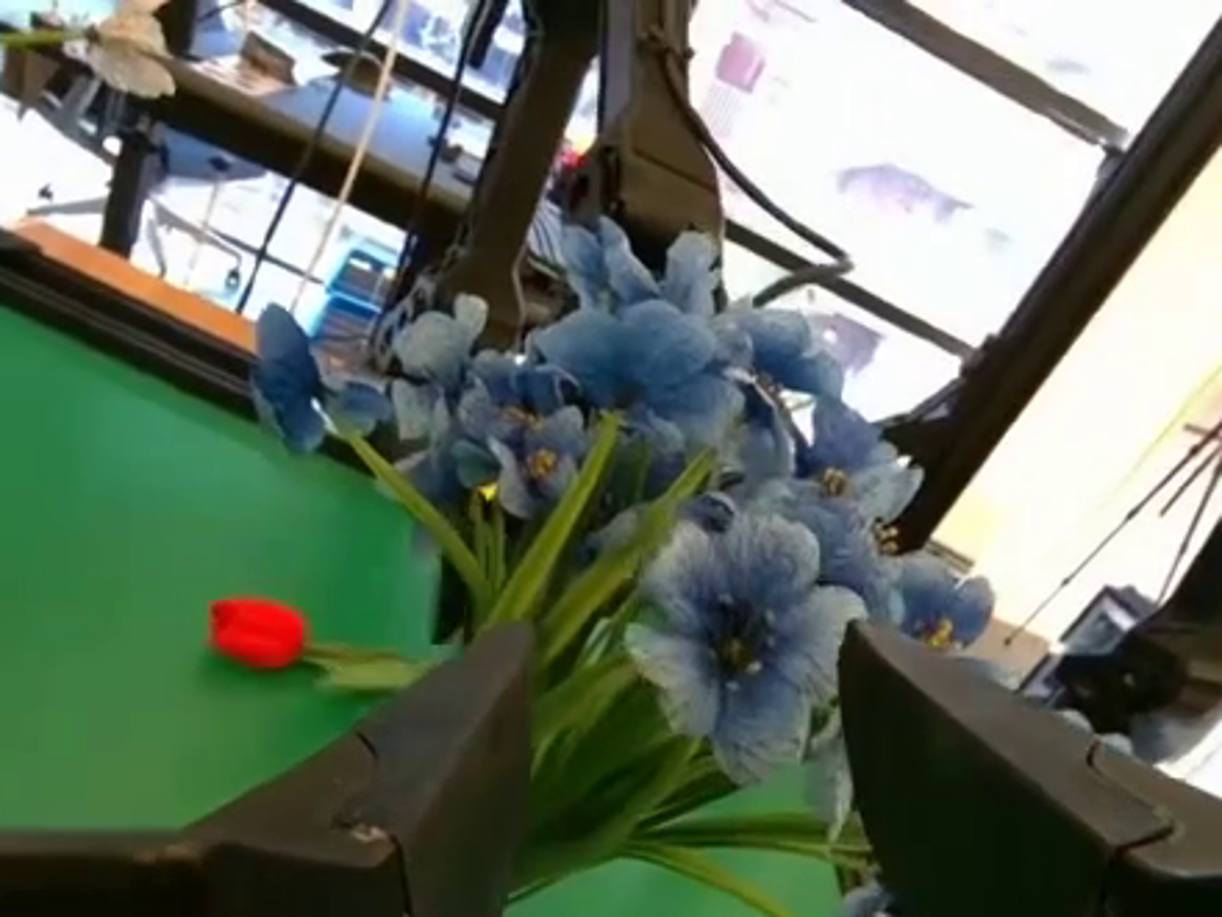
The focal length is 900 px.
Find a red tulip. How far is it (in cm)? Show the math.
Pixel: (256, 626)
Endpoints: (212, 633), (306, 633)
Size in pixels = 306 - 212 = 94 px
Physical size ≈ 4.9 cm
Distance = focal length × physical size / size in pixels = 900 × 4.9 / 94 = 46.9 cm
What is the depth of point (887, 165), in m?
2.857
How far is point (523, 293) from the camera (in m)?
0.622
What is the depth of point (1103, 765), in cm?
6.9
